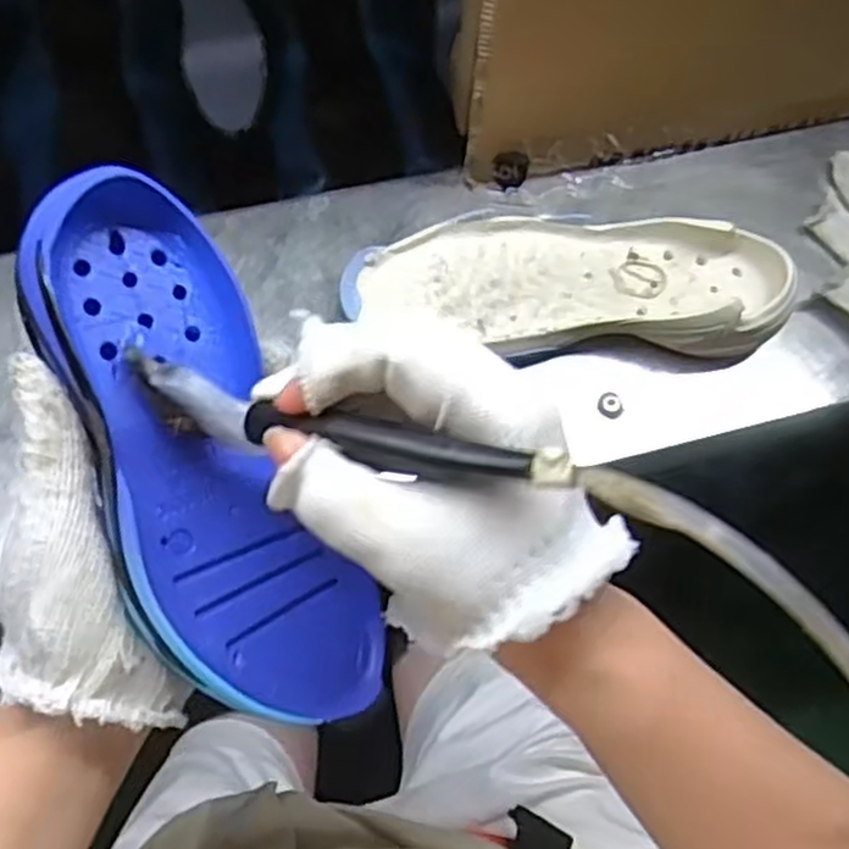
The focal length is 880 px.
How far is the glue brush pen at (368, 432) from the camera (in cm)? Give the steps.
Edges: (139, 375), (575, 484)
Real size parallel to the image plane: about 14.5 cm
Size in pixels = sqrt((575 - 139)^2 + (484 - 375)^2) = 449 px
Depth = focal length * real size / size in pixels = 880 * 14.5 / 449 = 28.4 cm
